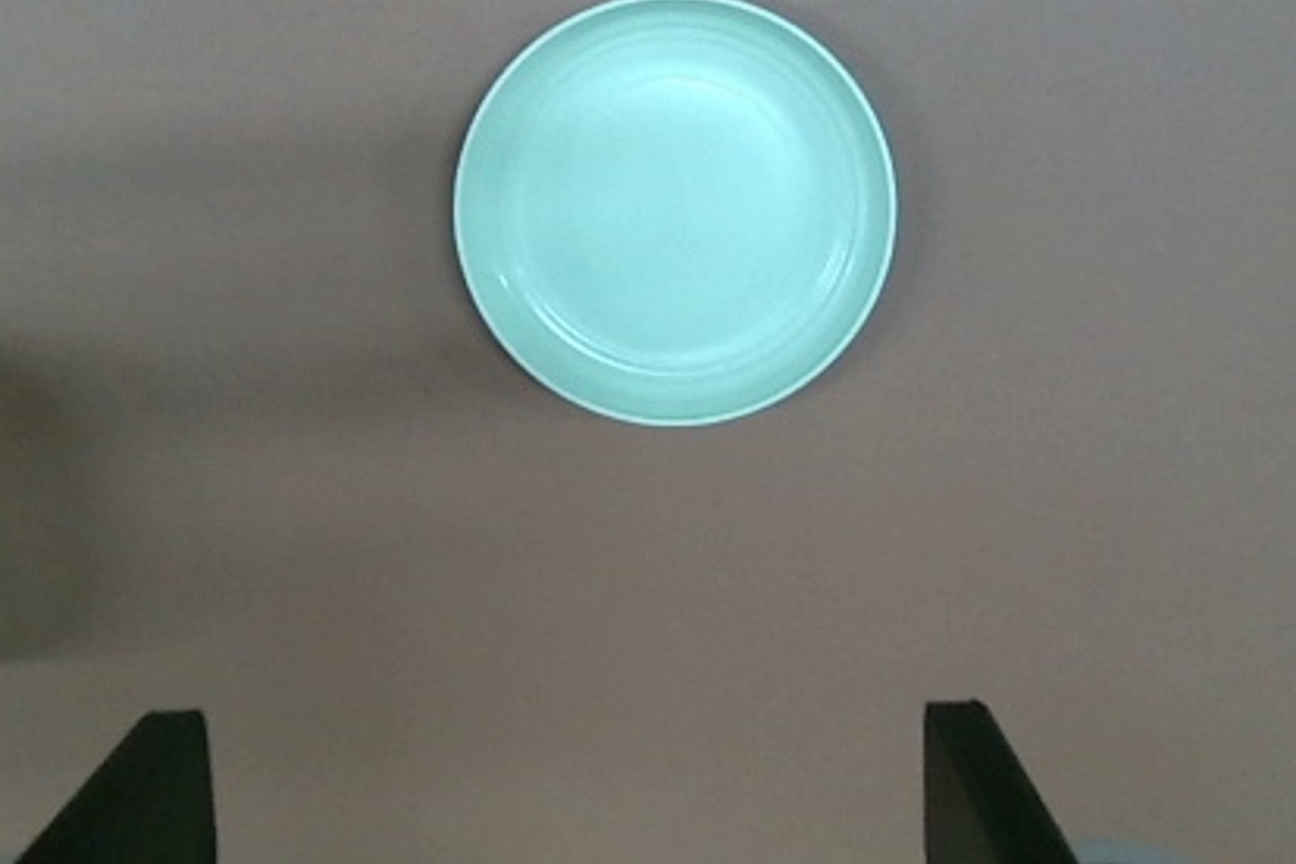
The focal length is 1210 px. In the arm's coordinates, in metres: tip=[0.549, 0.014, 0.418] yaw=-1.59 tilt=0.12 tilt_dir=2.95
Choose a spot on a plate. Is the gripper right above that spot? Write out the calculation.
Plate: pixel (674, 211)
Going straight down, the gripper lands at: (656, 174)
Offset right in the image ≈ 0.008 m
Offset up in the image ≈ -0.018 m
Image right, in the arm's axes = (cos(yaw), sin(yaw)) = (cos(-1.59), sin(-1.59)) = (-0.019, -1.000)
Image up, in the arm's axes = (-sin(yaw), cos(yaw)) = (1.000, -0.019)
Move = offset right × image right + offset up × image up = 0.008 × (-0.019, -1.000) + (-0.018) × (1.000, -0.019) = (-0.018, -0.008) m
New position = tip + move = (0.549, 0.014) + (-0.018, -0.008) = (0.531, 0.006) m
Distance to move = √((-0.018)² + (-0.008)²) = 0.01970 m
Lined up (within 0.02 m)? 0.01970 < 0.02, so yes
